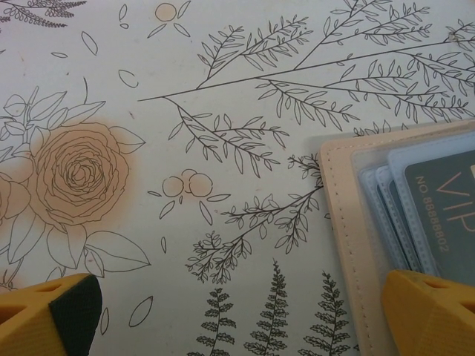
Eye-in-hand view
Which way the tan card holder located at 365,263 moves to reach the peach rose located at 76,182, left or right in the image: left.
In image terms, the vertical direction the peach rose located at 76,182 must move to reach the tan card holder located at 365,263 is down.
